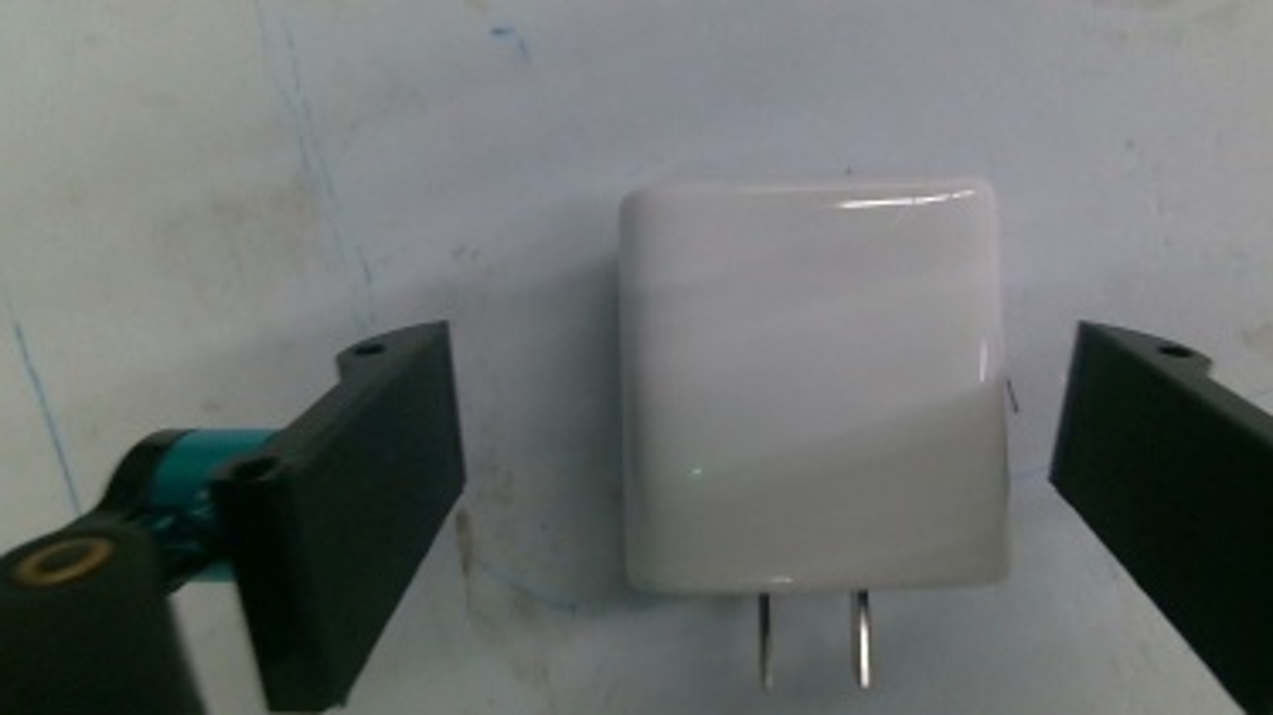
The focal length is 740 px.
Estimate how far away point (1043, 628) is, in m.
0.110
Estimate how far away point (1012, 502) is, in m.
0.111
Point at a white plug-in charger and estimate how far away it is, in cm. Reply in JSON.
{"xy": [815, 291], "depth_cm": 9.1}
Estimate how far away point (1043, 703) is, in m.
0.109
